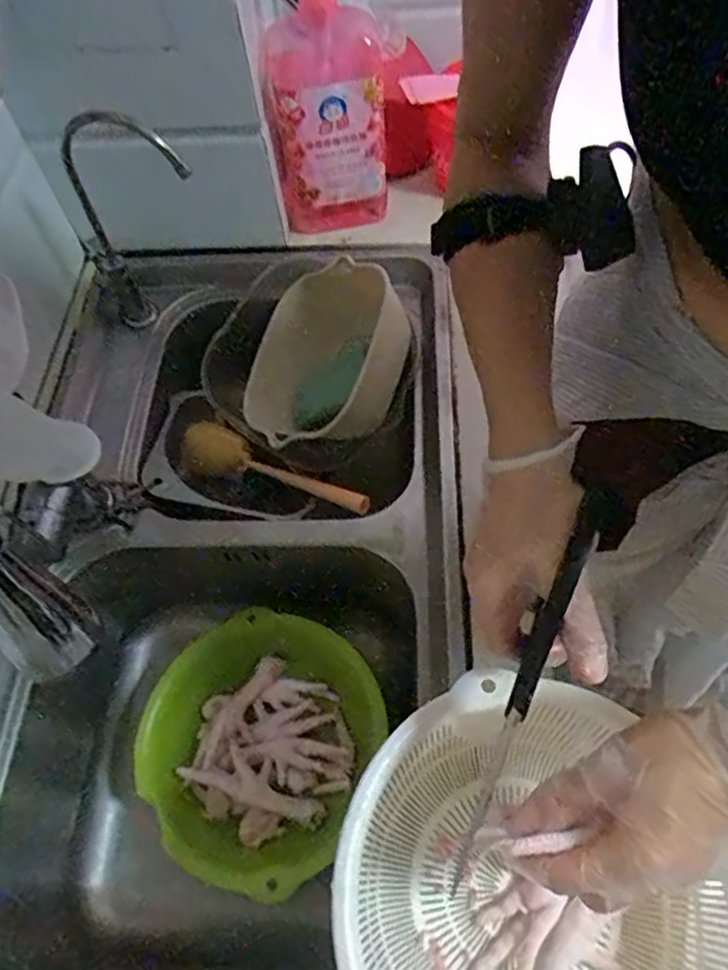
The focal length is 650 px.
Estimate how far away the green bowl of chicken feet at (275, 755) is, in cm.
65.2
